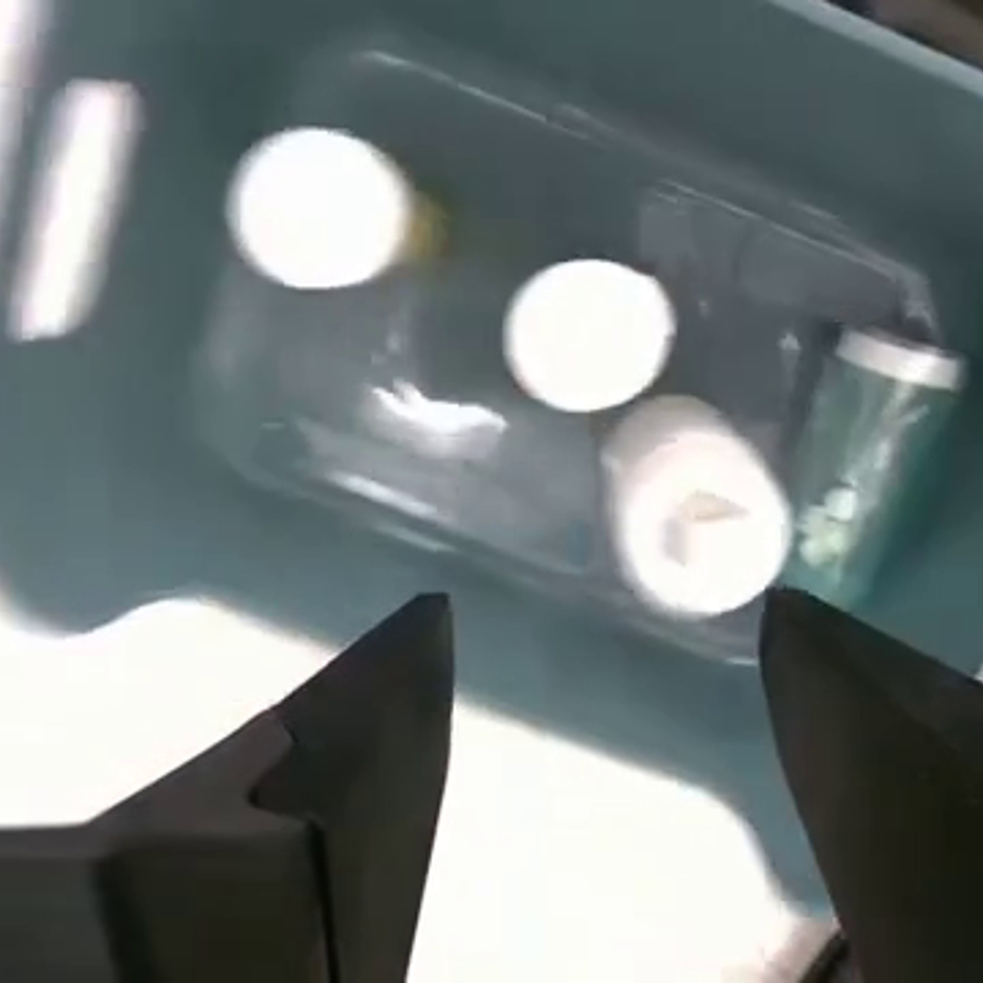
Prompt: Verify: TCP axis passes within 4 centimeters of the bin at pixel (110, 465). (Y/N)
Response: N

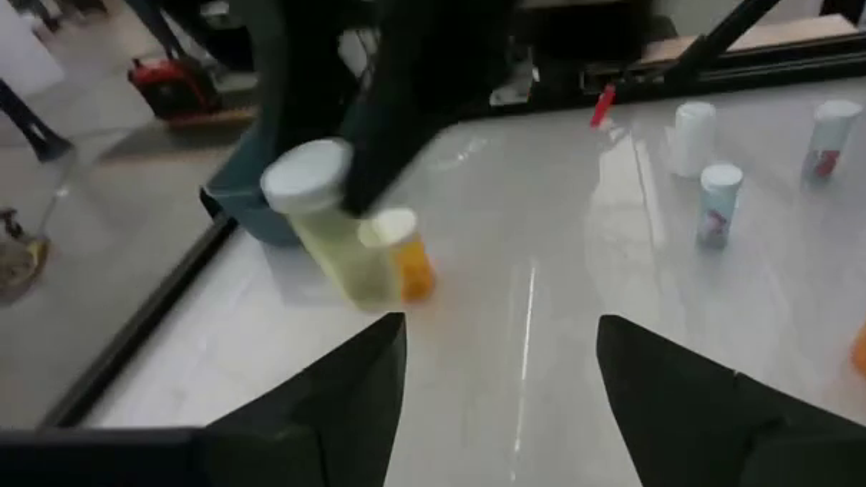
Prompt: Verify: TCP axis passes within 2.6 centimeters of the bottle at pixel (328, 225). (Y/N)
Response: N

